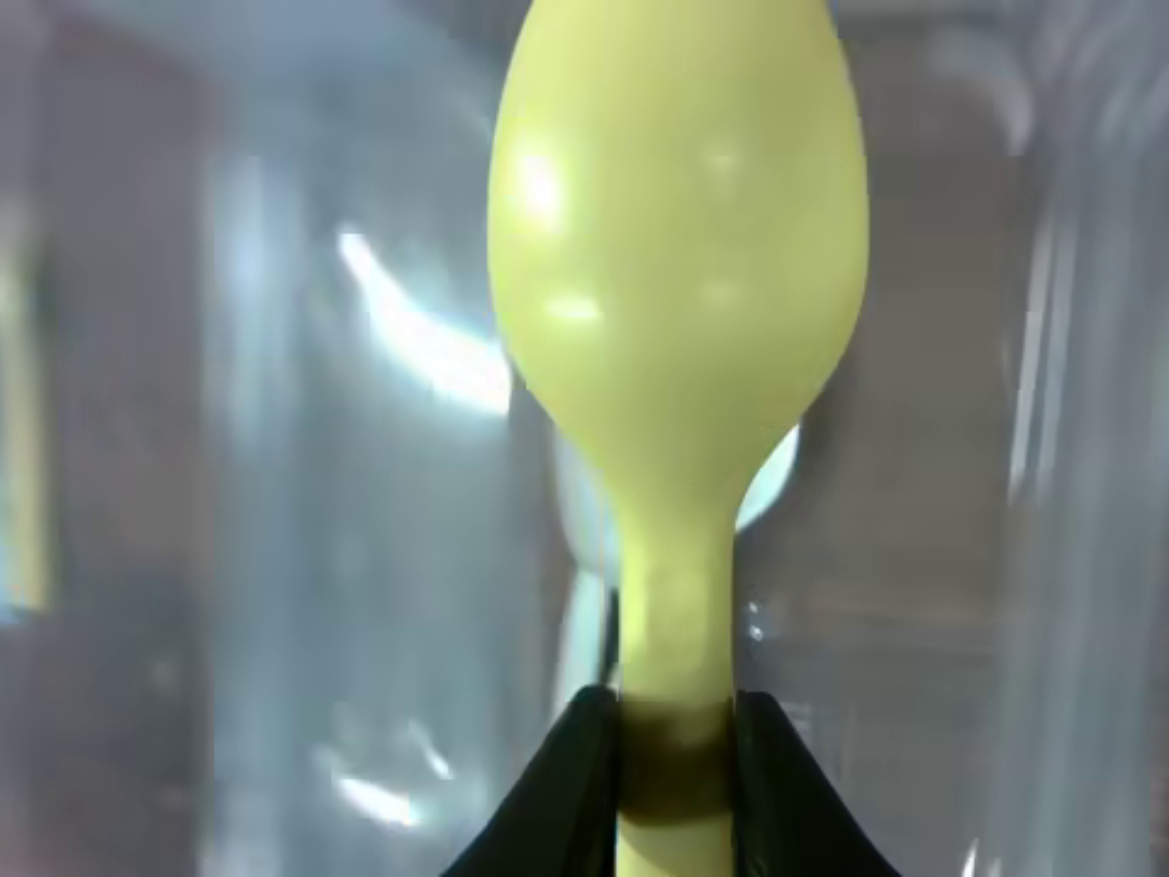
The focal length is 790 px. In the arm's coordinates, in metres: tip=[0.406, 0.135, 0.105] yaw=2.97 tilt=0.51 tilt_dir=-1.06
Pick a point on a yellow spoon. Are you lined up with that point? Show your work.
Yellow spoon: at (678, 154)
Spot straight below the gripper: (673, 725)
Gap right in the image ~ 0.005 m
Gap up in the image ~ 0.063 m
Image right, in the arm's axes = (cos(yaw), sin(yaw)) = (cos(2.97), sin(2.97)) = (-0.985, 0.171)
Image up, in the arm's axes = (-sin(yaw), cos(yaw)) = (-0.171, -0.985)
Move = gap right * image right + gap up * image up = 0.005 * (-0.985, 0.171) + 0.063 * (-0.171, -0.985) = (-0.016, -0.061) m
New position = tip + move = (0.406, 0.135) + (-0.016, -0.061) = (0.390, 0.074) m
Distance to move = sqrt((-0.016)**2 + (-0.061)**2) = 0.063 m
Lined up (within 0.02 m)? 0.063 >= 0.02, so no
